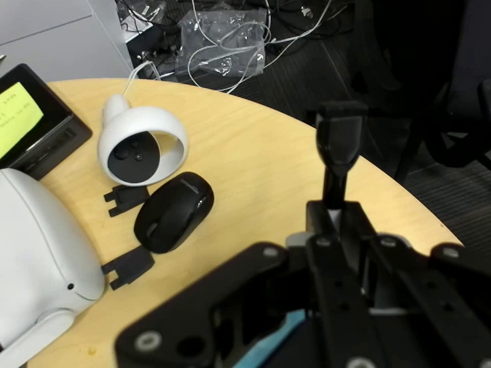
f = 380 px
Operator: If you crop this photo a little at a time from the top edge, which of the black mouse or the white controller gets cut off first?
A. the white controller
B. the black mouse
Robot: A
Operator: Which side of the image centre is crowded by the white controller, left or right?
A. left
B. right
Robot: A
